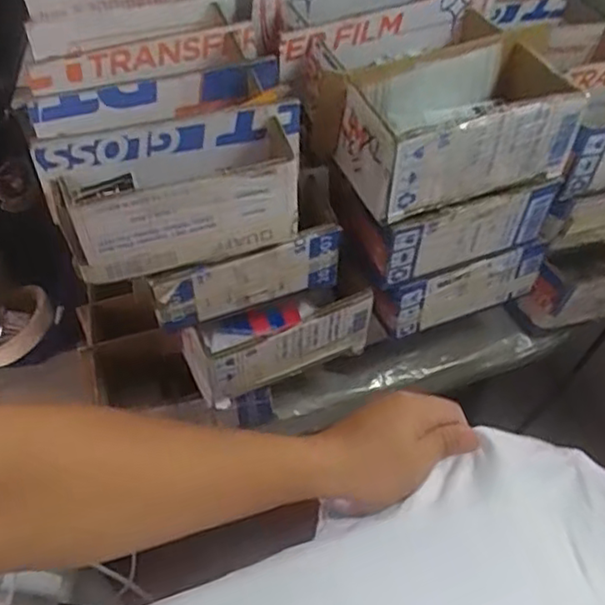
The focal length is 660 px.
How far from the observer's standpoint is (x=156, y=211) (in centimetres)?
40.6

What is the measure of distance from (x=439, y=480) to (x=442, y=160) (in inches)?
8.81

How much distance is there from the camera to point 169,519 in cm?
39.3

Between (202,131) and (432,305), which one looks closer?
(202,131)

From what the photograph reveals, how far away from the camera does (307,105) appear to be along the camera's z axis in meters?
0.557

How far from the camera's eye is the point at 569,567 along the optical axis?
446 millimetres

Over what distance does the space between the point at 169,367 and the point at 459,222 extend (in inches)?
11.97

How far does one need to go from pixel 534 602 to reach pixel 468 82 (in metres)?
0.372

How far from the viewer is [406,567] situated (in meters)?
0.438

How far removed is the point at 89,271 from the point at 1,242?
1.296ft

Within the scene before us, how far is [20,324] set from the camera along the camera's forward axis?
67.6 centimetres

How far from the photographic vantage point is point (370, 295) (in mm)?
554

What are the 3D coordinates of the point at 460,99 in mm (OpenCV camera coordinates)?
(126, -163, 529)

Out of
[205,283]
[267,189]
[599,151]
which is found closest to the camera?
[267,189]

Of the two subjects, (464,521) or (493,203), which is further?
(493,203)

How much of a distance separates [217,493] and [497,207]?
305 mm

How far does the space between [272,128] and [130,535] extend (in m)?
0.279

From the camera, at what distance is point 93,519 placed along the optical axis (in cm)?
35.1

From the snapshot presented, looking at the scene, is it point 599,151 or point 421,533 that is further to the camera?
point 599,151

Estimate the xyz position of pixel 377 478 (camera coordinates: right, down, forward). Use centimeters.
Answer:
(5.1, 12.1, 46.3)

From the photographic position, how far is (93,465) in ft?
1.139

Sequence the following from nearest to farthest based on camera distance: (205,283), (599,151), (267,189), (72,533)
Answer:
(72,533), (267,189), (205,283), (599,151)

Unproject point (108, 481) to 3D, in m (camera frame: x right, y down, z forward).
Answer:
(-0.104, 0.096, 0.352)
